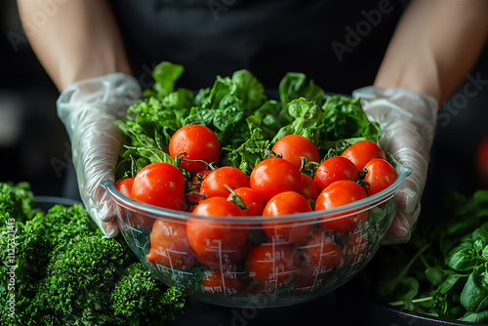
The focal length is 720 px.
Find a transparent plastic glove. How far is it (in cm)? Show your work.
Location: (98, 138)
Opposite edges: (98, 77), (100, 227)
Span in the image = √((100 - 98)² + (227 - 77)²) = 150 px
Physical span ≈ 16.0 cm
Depth = focal length × physical span / span in the image = 720 × 16.0 / 150 = 76.8 cm
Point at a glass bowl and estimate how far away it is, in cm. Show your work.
Location: (255, 252)
Opposite edges: (135, 252), (378, 246)
Span in the image = √((378 - 135)² + (252 - 246)²) = 243 px
Physical span ≈ 18.7 cm
Depth = focal length × physical span / span in the image = 720 × 18.7 / 243 = 55.4 cm
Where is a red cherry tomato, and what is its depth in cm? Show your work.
Location: (217, 233)
Opposite edges: (212, 197), (221, 265)
Span in the image = √((221 - 212)² + (265 - 197)²) = 69 px
Physical span ≈ 5.1 cm
Depth = focal length × physical span / span in the image = 720 × 5.1 / 69 = 53.2 cm
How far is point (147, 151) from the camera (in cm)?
68.0
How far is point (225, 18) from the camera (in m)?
0.905
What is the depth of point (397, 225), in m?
0.653
